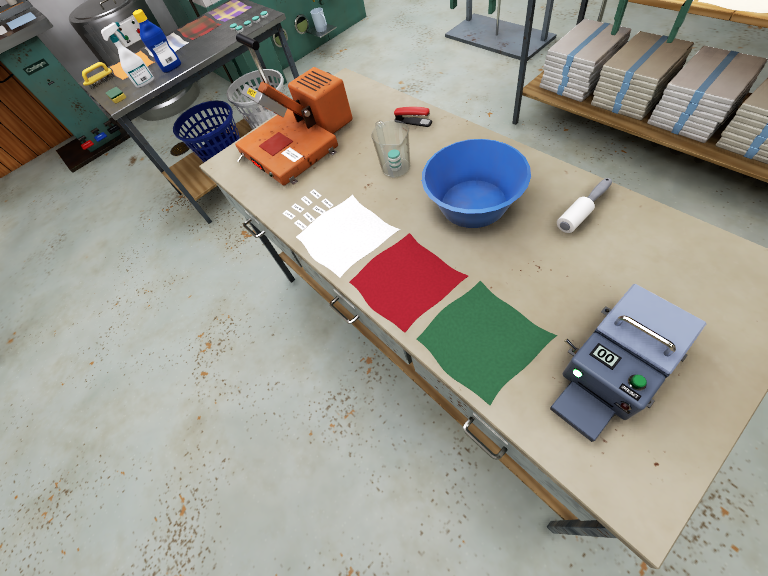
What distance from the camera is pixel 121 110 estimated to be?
1.90 m

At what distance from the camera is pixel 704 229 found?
1004 mm

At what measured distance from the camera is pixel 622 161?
229.6 cm

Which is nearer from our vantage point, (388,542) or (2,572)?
(388,542)

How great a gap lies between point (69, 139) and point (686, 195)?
193.58 inches

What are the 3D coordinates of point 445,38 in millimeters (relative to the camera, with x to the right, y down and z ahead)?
(547, -2219, 3385)

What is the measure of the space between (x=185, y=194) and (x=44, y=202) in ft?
5.47

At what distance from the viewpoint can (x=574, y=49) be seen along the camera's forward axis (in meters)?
2.20

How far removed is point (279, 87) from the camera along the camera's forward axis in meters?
2.50

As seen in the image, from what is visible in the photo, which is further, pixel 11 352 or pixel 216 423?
pixel 11 352

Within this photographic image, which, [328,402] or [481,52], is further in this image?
[481,52]

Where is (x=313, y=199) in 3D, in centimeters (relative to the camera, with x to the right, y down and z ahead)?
(-24.4, -30.6, 131.7)

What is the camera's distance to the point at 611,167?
228.6cm

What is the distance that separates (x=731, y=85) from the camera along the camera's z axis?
1.83 meters

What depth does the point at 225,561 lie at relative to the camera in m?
1.54

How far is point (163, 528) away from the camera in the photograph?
164.5 cm

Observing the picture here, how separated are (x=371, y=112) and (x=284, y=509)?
1.68 meters

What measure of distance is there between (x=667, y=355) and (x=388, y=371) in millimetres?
1254

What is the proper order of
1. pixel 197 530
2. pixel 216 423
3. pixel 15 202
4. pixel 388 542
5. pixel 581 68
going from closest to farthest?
pixel 388 542
pixel 197 530
pixel 216 423
pixel 581 68
pixel 15 202

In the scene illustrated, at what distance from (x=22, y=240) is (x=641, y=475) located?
394.2cm

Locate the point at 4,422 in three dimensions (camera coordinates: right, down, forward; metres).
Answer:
(-2.054, 0.728, 2.060)

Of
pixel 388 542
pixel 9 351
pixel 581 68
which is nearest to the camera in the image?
pixel 388 542

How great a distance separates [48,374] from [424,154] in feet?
7.96
